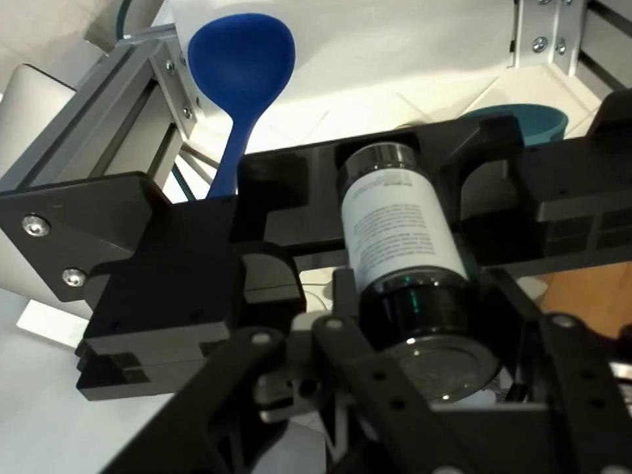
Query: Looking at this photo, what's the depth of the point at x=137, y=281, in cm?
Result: 21.1 centimetres
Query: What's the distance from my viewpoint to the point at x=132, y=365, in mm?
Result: 201 millimetres
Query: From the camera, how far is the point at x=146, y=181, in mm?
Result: 246 millimetres
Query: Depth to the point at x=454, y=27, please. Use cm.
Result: 40.4 centimetres
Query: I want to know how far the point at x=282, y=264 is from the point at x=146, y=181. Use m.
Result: 0.086 metres
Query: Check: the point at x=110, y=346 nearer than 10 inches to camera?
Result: Yes
